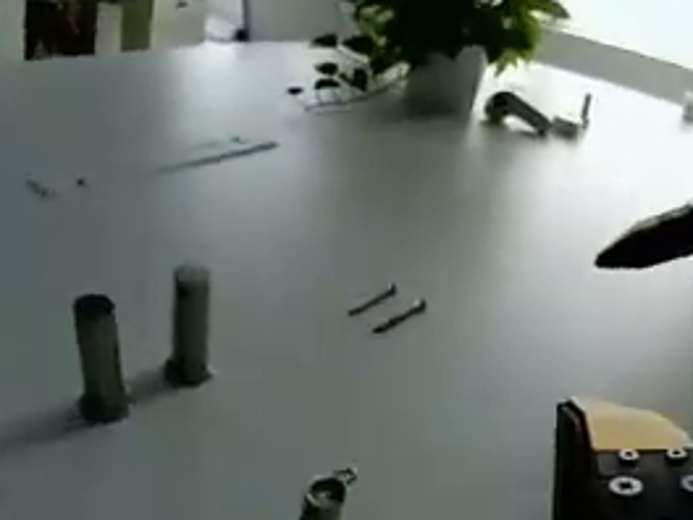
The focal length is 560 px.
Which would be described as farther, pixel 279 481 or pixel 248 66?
pixel 248 66

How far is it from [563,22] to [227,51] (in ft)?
5.903

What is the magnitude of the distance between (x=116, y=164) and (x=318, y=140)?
0.266 metres

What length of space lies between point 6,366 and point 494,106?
87.8cm

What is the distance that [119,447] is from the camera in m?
0.242

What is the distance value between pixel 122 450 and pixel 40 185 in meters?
0.324

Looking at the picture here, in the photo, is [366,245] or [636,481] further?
[366,245]

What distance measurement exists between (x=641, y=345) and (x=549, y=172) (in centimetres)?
39.4

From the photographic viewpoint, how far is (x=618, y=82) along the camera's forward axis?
87.32 inches

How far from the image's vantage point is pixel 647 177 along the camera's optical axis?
791 millimetres

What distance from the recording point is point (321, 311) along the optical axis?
37.3 cm

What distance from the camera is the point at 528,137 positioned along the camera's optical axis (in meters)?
0.883

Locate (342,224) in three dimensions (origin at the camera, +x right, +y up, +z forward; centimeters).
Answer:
(-0.3, 3.1, 49.3)

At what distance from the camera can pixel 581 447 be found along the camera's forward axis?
0.100 metres

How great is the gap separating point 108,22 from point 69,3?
56.1cm

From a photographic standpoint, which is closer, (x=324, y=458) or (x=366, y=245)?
(x=324, y=458)

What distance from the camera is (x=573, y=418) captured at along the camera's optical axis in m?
0.110

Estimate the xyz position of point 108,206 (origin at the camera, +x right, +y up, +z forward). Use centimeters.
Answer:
(-20.4, 4.3, 45.0)

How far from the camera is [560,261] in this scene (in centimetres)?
49.3

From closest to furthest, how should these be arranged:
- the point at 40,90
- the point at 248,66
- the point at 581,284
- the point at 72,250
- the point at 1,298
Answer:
the point at 1,298
the point at 72,250
the point at 581,284
the point at 40,90
the point at 248,66

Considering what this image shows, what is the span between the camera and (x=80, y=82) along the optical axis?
792 millimetres

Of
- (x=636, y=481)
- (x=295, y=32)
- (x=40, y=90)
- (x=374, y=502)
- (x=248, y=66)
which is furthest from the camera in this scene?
(x=295, y=32)

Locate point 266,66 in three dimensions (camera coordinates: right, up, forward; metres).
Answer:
(-0.158, 0.389, 1.073)
